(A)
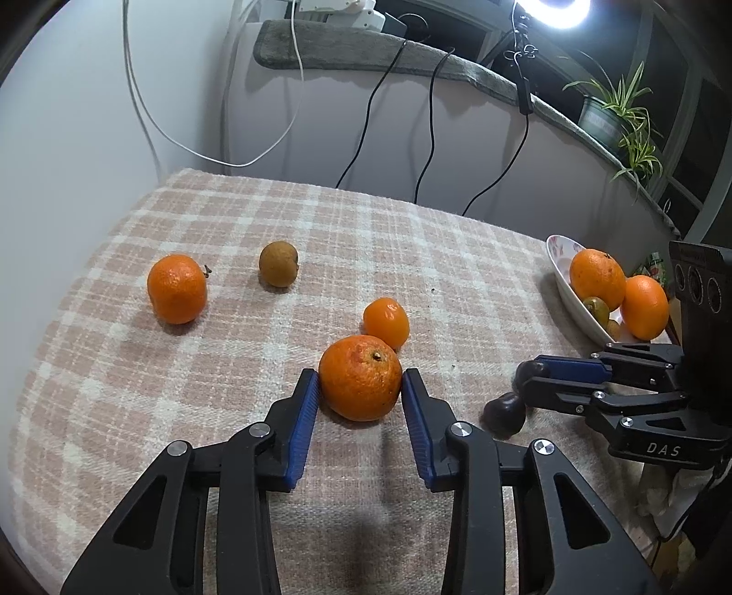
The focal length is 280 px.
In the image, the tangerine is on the right.
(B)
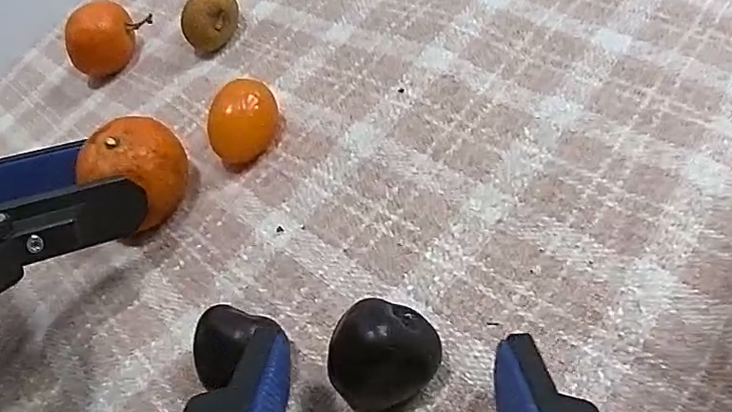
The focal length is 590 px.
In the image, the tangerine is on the left.
